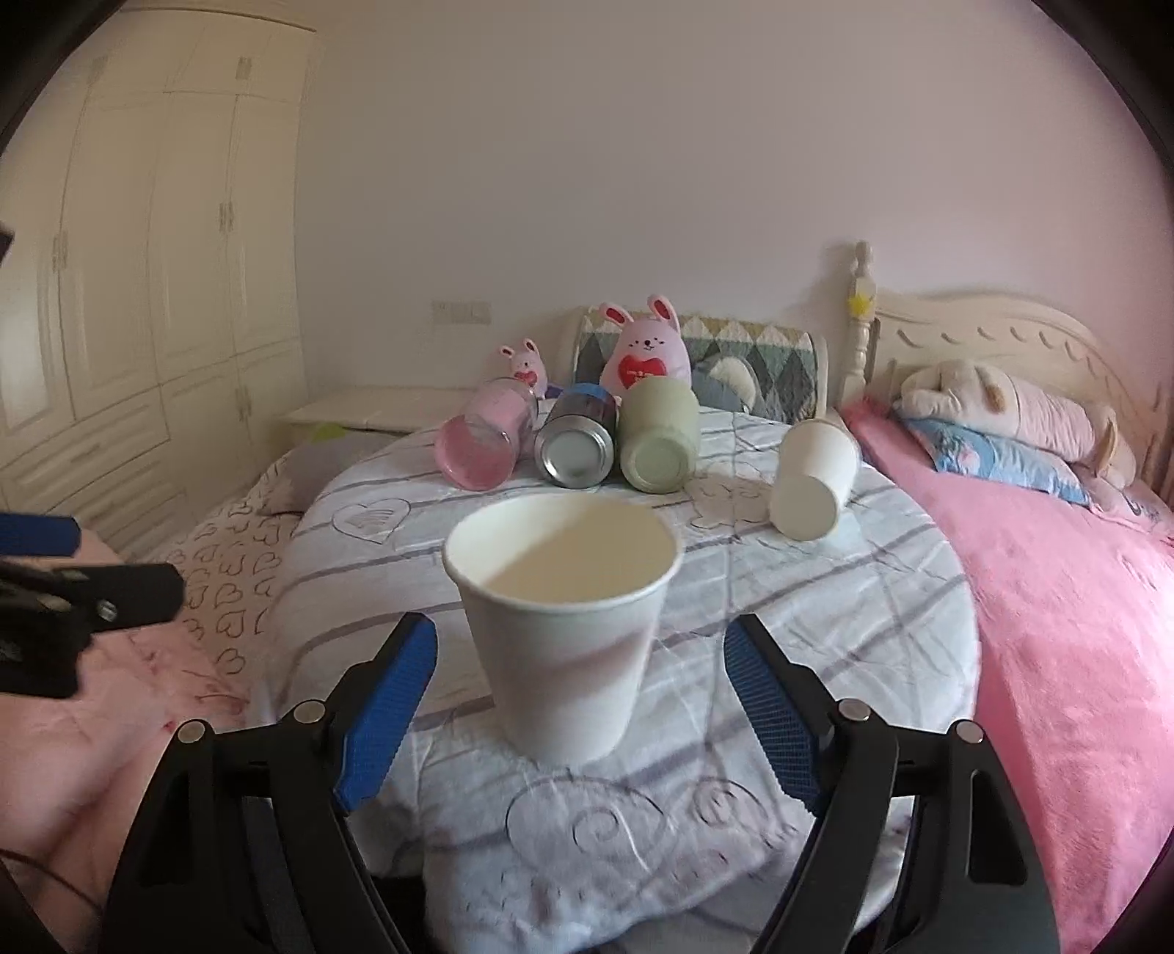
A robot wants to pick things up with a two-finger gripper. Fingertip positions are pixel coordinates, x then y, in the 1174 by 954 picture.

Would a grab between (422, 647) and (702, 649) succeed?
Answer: Yes

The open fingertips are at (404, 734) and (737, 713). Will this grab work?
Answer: No

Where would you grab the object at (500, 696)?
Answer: [[431, 612], [694, 609]]

